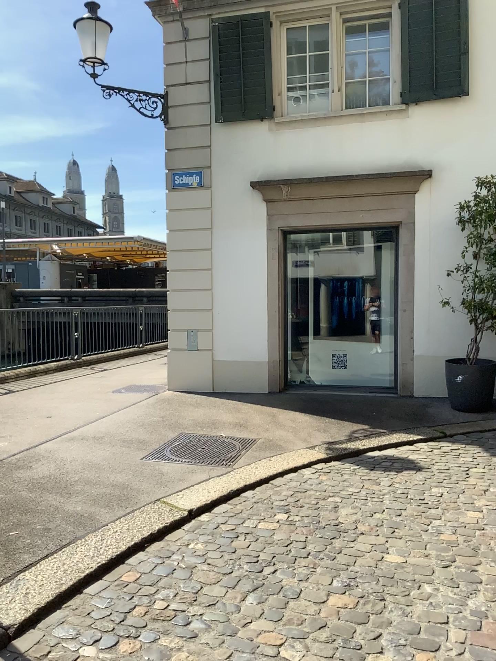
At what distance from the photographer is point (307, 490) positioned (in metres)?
4.01

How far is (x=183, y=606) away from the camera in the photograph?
259cm

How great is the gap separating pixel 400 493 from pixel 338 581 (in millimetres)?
1258

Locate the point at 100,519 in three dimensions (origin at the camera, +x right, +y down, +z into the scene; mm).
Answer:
(-924, 1187, 3439)

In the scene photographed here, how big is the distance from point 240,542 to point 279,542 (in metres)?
0.23

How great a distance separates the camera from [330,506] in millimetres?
3689

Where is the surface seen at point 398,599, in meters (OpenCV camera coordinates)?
(0.69, 1.25, 2.55)

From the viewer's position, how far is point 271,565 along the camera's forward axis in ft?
9.62

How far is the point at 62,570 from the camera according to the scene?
115 inches

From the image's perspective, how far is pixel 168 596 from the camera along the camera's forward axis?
8.79ft

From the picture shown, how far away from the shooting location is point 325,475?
4.31 metres

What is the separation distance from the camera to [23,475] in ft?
13.4

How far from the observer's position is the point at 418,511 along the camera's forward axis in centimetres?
350

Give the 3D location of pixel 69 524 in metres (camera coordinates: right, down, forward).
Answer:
(-1.09, 1.19, 3.36)
